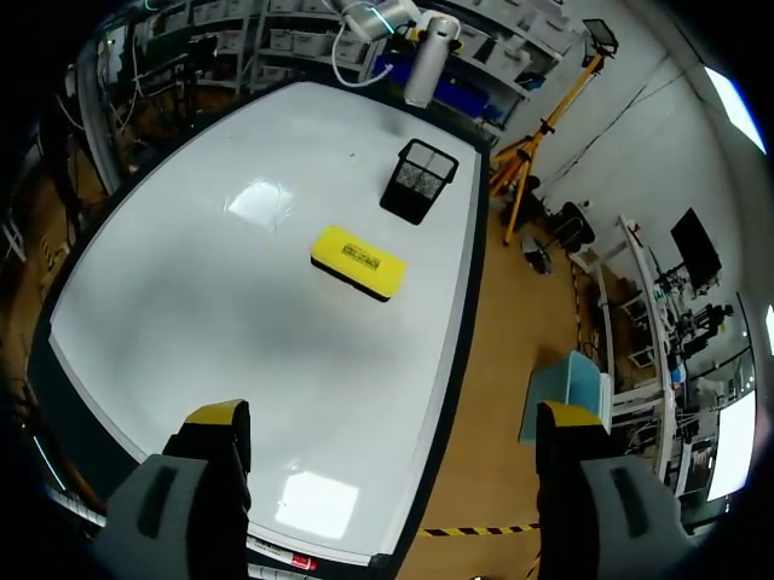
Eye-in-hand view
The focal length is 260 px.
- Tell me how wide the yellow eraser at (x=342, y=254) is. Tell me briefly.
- Something like 52 millimeters.
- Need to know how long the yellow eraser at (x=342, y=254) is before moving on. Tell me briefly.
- Approximately 110 millimeters.
